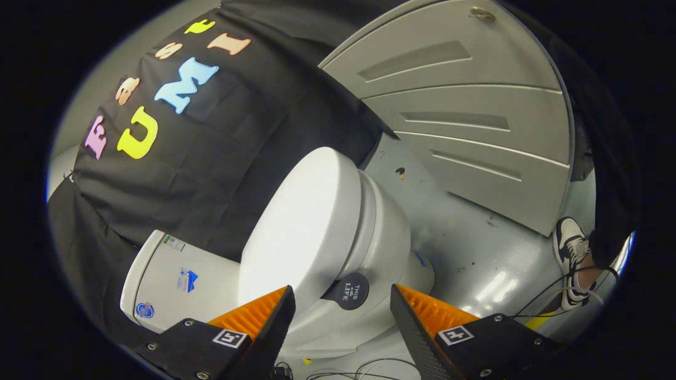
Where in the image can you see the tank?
(176, 281)

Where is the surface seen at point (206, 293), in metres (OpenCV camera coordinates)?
(-0.286, 0.244, 0.309)

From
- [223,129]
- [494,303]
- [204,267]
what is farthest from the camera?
[223,129]

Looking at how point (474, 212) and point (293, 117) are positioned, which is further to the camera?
point (293, 117)

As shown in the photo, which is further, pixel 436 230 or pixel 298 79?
pixel 298 79

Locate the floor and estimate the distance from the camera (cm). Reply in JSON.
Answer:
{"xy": [482, 253], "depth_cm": 37.3}

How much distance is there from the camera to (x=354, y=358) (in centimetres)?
37.6

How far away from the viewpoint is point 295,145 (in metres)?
0.967

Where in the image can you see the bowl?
[392, 259]

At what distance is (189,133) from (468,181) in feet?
3.812

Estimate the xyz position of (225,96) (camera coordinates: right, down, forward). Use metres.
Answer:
(-0.565, -0.553, 0.806)

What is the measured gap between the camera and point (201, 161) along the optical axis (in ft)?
2.775

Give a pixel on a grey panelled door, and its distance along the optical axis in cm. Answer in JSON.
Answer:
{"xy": [469, 111], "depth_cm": 18.8}

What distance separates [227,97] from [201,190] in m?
0.554

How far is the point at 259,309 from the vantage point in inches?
3.91

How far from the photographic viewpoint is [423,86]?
0.209 meters

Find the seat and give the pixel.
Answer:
(368, 212)

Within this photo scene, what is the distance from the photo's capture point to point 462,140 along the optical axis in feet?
0.839

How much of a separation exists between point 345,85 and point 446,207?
0.451 m

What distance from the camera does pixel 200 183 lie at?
2.841ft

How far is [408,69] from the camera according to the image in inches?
7.67

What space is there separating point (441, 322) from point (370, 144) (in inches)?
42.75
